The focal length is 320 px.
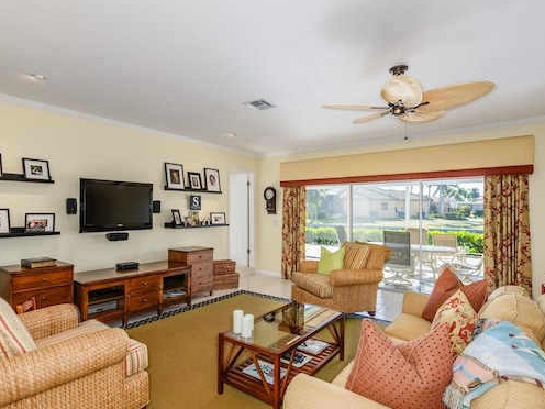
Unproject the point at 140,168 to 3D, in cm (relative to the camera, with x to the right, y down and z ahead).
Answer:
(-192, -51, 452)

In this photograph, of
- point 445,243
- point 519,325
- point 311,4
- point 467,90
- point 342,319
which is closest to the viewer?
point 519,325

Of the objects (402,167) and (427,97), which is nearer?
(427,97)

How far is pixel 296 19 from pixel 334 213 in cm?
436

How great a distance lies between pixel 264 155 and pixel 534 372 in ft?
19.5

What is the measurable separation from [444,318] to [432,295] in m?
0.97

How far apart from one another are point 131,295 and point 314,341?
2166mm

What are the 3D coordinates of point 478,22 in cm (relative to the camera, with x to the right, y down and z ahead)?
(130, -116, 215)

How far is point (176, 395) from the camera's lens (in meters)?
2.22

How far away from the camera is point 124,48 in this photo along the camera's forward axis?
2.37 m

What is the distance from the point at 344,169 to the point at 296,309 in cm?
321

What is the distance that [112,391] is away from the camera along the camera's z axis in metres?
1.73

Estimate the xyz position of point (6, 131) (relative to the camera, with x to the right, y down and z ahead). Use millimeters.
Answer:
(-2829, -773, 3244)

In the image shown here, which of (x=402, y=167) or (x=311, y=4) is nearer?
(x=311, y=4)

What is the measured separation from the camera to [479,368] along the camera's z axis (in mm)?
1183

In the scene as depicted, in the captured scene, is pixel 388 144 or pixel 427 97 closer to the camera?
pixel 427 97

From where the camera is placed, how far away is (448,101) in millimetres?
2539

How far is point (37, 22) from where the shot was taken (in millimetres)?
2012

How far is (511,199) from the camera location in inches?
173

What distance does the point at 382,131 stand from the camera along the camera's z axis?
488cm

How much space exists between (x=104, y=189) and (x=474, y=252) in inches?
206

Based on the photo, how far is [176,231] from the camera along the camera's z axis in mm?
5038

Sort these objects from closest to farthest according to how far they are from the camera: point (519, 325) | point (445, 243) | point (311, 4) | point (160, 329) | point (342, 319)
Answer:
1. point (519, 325)
2. point (311, 4)
3. point (342, 319)
4. point (160, 329)
5. point (445, 243)
